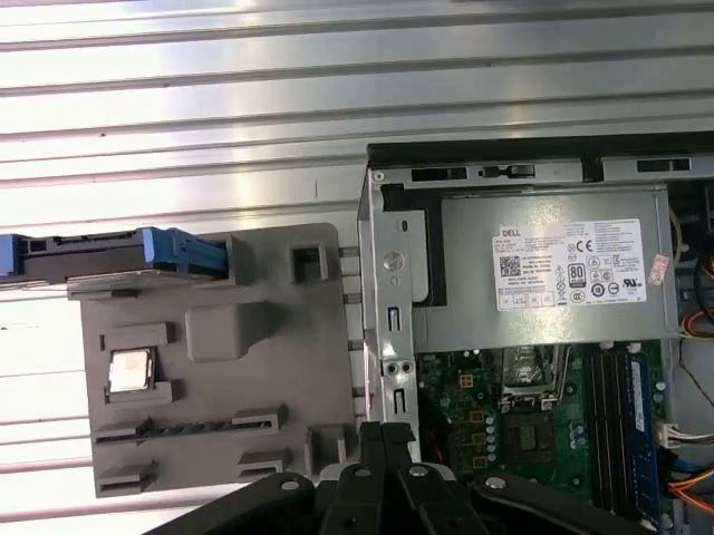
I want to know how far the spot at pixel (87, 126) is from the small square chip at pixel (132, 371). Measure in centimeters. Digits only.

21.6

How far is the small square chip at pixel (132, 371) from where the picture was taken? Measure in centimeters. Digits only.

35.4

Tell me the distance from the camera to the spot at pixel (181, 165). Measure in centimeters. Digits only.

38.1

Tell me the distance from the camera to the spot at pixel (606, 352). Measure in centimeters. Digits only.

35.7

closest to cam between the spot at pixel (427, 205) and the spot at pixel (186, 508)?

spot at pixel (427, 205)

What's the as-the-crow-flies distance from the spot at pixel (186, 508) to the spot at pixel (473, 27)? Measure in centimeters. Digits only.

48.3

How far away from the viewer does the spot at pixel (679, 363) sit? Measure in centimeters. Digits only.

37.4

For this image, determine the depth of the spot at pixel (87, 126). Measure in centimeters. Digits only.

38.1

